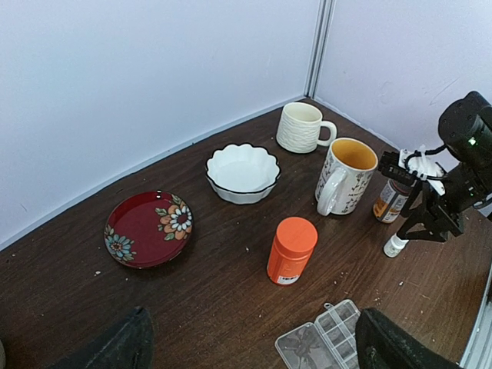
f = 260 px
I want a half-size crop that includes the red plate located at (147,230). Which half do I discard, left or right?
Answer: right
An instruction says 'move ___ from the orange bottle located at (296,237) to reach the small white bottle located at (388,249)' in the camera's view. Which word would make it wrong, right or left?
Answer: left
If the gripper visits the small white bottle located at (388,249) and then comes home, is the outward part of the trip rightward as seen from the wrist camera?
Answer: yes
If the photo were flipped horizontally, which side would the red plate located at (147,230) be on, right or left?
Answer: right
